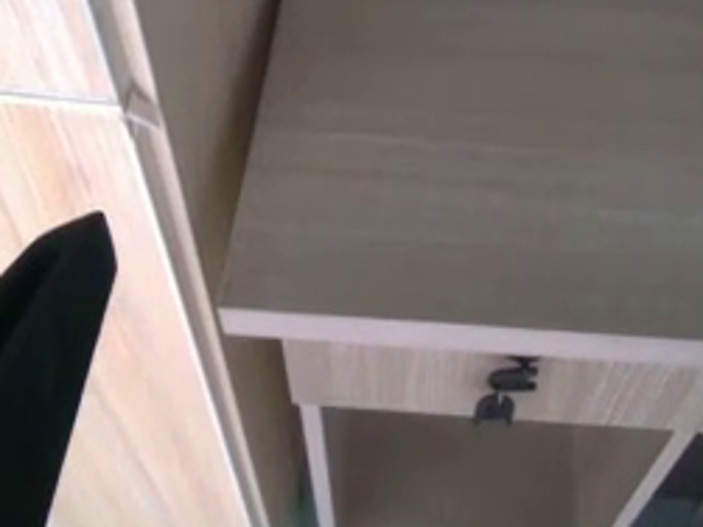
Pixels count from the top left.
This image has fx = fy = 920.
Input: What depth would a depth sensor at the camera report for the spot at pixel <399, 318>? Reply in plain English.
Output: The camera is 503 millimetres from the spot at pixel <399, 318>.
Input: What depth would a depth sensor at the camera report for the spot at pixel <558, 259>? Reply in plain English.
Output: The camera is 526 millimetres from the spot at pixel <558, 259>.
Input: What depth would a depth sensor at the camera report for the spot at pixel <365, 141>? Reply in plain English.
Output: The camera is 576 millimetres from the spot at pixel <365, 141>.
